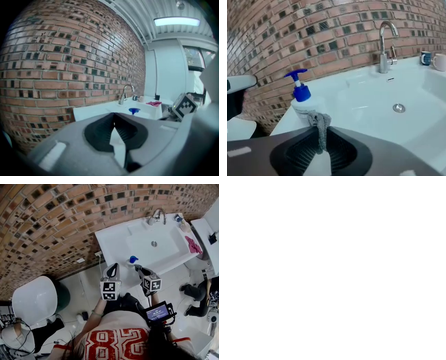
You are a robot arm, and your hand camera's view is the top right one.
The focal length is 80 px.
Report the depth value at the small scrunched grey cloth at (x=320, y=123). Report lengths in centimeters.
Approximately 10.0 cm.
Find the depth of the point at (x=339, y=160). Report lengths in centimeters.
Approximately 7.2 cm.
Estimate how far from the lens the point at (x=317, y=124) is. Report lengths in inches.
Approximately 3.9 in.
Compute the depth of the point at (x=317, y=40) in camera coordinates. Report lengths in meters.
Approximately 0.394 m.
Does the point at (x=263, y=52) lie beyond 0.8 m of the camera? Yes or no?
No.
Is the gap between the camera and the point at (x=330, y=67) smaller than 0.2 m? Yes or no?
No.
